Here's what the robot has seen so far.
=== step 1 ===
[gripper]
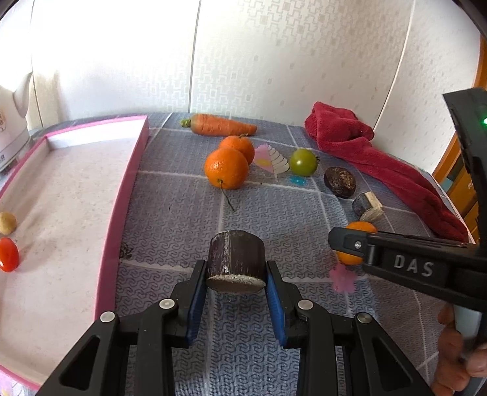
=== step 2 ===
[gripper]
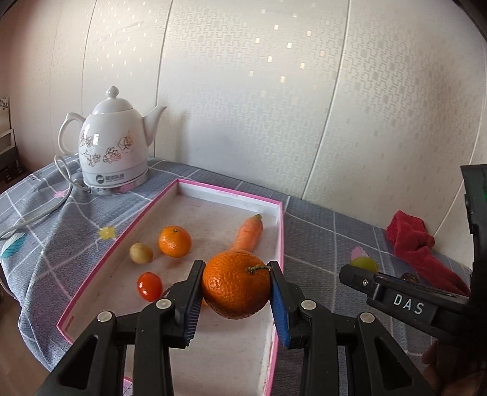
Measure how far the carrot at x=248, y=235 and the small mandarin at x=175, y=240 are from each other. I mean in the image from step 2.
0.092 meters

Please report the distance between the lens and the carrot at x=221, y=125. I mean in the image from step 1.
0.259 meters

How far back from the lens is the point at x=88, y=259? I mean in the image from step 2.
0.188 meters

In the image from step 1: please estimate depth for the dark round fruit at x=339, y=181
0.212 meters

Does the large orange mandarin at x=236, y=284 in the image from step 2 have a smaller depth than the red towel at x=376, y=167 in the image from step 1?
Yes

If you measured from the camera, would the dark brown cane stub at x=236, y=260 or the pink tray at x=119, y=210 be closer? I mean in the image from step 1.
The dark brown cane stub

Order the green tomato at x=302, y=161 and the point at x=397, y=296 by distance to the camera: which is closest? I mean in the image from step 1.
The point at x=397, y=296

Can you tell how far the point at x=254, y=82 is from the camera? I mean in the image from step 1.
0.309 meters

